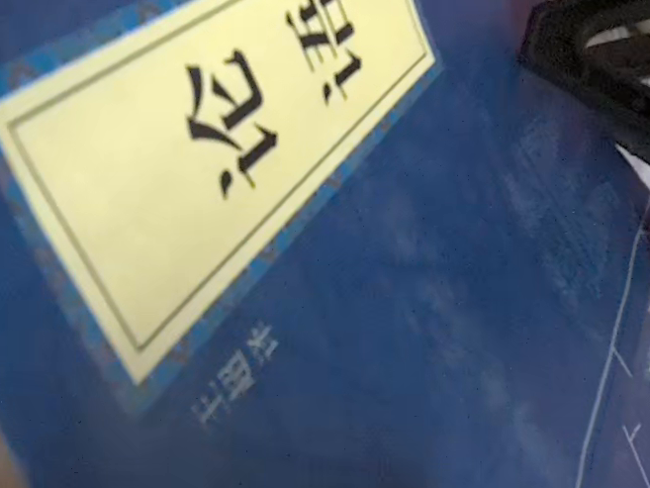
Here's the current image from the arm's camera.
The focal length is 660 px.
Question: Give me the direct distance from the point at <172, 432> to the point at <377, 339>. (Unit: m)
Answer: My estimate is 0.040 metres.

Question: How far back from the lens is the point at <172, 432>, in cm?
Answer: Its depth is about 7.5 centimetres.

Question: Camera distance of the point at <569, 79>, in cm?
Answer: Close to 15.8 centimetres.

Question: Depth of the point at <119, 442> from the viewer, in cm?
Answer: Roughly 7.0 centimetres.

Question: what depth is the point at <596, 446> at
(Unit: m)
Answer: 0.163 metres from the camera.

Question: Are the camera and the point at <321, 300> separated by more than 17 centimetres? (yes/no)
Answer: no

